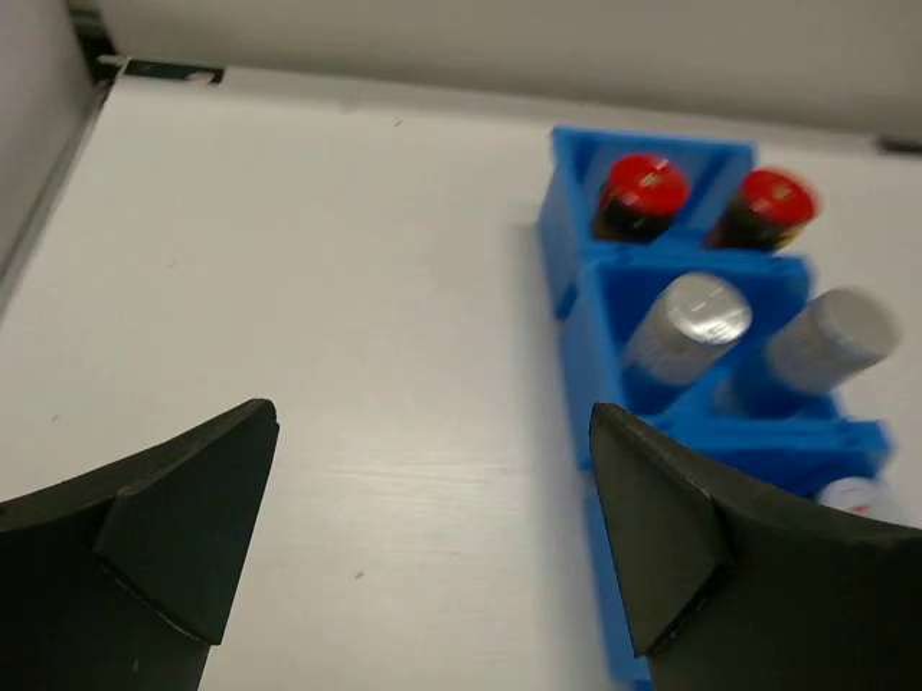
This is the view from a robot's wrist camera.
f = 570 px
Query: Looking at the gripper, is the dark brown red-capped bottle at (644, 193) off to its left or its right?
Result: right
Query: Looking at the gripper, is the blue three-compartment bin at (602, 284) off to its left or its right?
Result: right
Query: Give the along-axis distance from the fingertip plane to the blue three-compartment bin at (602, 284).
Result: about 0.252 meters
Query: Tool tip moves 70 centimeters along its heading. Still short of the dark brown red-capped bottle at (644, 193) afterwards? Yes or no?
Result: no
